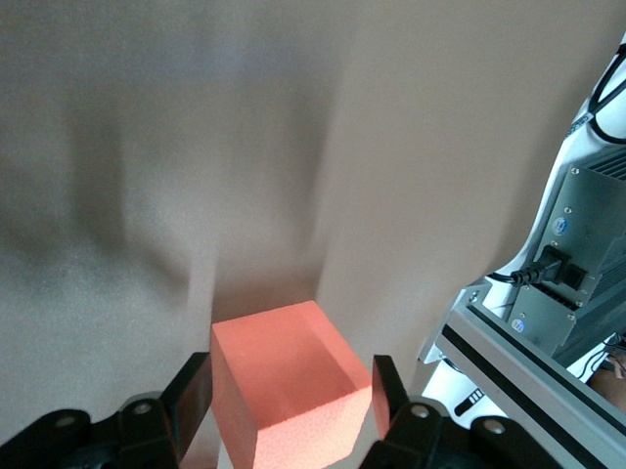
Operator: Give me the fingertip distance to the orange block seen at (291, 386). In metres, please.
Robot: About 0.004m
